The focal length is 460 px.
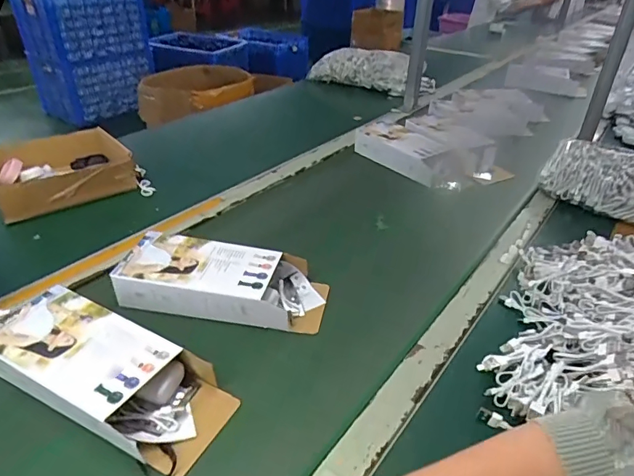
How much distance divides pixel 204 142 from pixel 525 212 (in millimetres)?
905

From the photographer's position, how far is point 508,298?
59.9cm

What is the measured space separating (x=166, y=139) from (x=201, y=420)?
1040 millimetres

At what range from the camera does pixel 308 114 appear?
1.43 meters

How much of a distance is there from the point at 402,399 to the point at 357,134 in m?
0.60

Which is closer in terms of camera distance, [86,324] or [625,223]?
[86,324]

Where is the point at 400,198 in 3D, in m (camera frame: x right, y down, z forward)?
(0.173, -0.081, 0.935)

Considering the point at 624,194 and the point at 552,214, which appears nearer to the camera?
the point at 624,194

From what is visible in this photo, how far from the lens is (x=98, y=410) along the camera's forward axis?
41.7 cm

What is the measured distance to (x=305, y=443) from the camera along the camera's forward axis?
0.59 m

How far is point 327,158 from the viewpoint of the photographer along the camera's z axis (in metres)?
0.97

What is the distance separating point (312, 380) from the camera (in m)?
0.62

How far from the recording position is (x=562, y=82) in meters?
1.32

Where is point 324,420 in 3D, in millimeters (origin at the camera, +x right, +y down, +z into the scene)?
(10, 238, 603)

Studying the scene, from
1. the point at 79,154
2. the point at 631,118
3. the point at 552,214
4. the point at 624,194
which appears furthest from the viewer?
the point at 631,118

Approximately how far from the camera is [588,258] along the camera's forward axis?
596mm

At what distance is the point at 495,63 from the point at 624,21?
1028 mm

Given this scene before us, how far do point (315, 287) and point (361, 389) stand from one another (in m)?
0.16

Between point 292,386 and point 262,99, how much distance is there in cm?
99.0

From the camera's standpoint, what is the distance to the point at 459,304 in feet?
1.97

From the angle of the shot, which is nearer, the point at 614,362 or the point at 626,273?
the point at 614,362

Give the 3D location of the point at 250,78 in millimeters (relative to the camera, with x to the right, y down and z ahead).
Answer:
(-369, -891, 2593)

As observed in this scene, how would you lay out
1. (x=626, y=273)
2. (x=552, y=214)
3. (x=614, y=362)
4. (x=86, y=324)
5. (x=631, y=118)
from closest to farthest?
1. (x=614, y=362)
2. (x=86, y=324)
3. (x=626, y=273)
4. (x=552, y=214)
5. (x=631, y=118)
